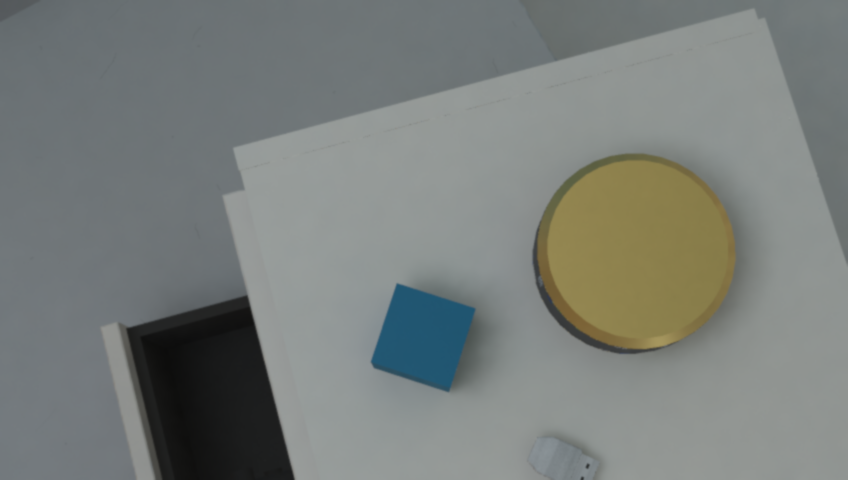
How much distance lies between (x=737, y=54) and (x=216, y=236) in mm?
518

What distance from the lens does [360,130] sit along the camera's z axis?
616 mm

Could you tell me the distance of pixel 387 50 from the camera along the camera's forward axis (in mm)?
1057

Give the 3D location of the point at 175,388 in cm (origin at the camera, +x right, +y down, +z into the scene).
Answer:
(-18.4, 11.0, 99.3)

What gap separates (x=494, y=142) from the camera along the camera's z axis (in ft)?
2.02

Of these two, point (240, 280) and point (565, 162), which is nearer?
point (565, 162)

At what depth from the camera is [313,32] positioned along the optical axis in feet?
3.48

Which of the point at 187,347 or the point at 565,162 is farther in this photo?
the point at 187,347

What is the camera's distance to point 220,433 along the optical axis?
0.99 m

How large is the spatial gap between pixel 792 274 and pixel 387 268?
0.599 ft

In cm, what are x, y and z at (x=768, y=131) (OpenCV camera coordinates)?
(15.8, -5.0, 61.6)

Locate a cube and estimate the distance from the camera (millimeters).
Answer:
(422, 337), 565 millimeters

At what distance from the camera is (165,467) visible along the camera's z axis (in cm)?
89.4

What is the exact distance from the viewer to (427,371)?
0.56 m

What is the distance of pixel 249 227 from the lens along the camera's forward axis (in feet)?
2.04

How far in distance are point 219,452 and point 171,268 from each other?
0.15m

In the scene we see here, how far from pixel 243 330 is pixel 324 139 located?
0.42 meters

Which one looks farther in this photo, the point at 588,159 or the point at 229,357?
the point at 229,357
